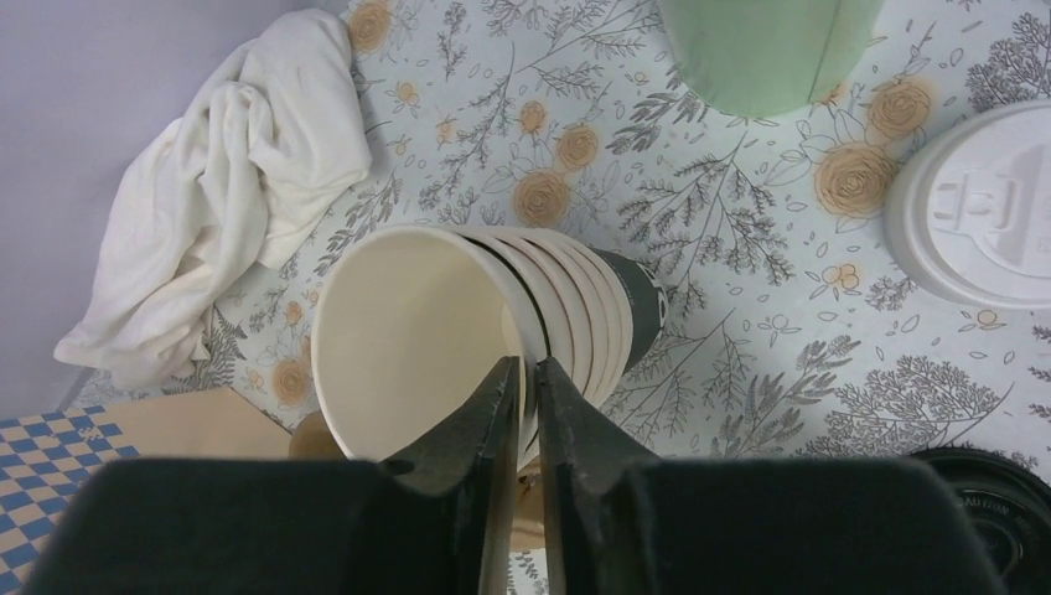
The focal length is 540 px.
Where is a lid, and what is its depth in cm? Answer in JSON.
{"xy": [987, 205], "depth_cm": 22.3}
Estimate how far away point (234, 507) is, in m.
0.03
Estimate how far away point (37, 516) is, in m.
0.28
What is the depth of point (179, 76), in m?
0.41
